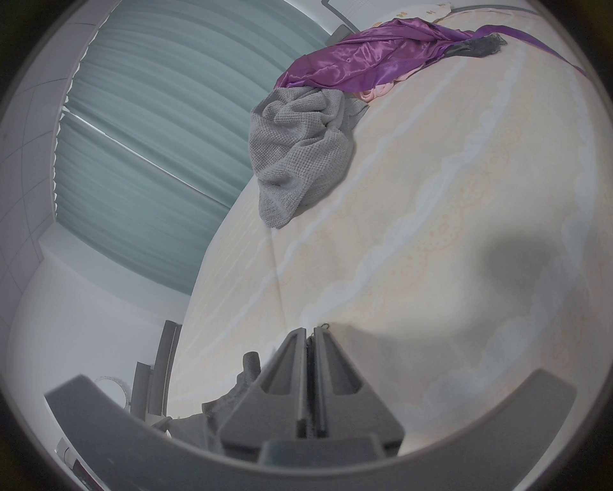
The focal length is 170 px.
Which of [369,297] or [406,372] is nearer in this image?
[406,372]

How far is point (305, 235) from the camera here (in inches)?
6.54

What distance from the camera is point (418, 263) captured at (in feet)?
0.244

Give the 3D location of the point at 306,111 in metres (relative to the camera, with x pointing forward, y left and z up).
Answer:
(0.161, 0.000, 0.156)

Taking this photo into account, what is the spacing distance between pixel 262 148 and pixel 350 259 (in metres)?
0.175

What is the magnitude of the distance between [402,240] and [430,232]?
17 mm

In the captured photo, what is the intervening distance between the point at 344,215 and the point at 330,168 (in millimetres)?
51

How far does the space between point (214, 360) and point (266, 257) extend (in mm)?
192

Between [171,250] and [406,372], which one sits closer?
[406,372]

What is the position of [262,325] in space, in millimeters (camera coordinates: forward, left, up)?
(152, 44, -80)

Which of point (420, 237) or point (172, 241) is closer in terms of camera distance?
point (420, 237)

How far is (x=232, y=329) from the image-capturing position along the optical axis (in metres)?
0.203

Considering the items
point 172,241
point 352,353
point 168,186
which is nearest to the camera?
point 352,353

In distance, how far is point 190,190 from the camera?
1.334 metres

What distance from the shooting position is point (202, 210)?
4.863 ft

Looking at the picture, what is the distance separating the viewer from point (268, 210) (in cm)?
21.8

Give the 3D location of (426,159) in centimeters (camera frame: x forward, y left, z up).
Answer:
(9.2, -8.4, 6.0)

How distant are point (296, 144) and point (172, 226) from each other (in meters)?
2.012

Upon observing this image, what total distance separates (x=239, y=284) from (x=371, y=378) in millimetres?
235

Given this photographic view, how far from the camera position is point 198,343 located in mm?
330

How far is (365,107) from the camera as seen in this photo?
7.88 inches

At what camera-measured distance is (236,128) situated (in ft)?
3.623

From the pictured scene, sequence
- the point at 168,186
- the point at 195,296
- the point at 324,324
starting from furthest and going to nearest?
1. the point at 168,186
2. the point at 195,296
3. the point at 324,324
